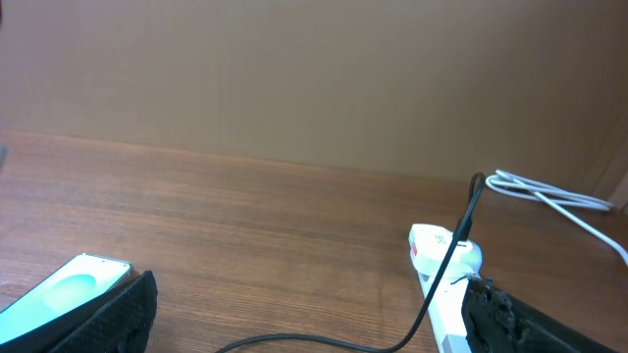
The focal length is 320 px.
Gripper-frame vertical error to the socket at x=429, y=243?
Down 0.150 metres.
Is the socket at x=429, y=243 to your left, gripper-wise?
No.
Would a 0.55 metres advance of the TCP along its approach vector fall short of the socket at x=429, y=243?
No.
